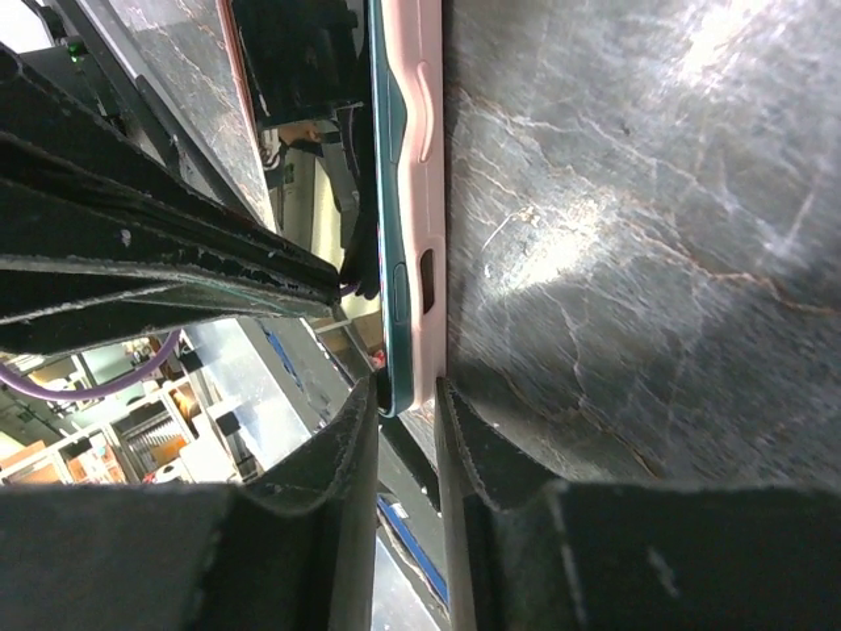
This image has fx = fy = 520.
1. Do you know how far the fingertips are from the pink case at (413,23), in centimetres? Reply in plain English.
My estimate: 9.5 centimeters.
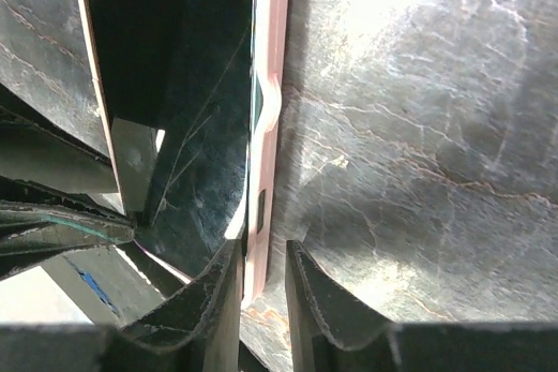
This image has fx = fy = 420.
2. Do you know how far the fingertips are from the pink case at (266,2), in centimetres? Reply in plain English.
My estimate: 8.2 centimeters.
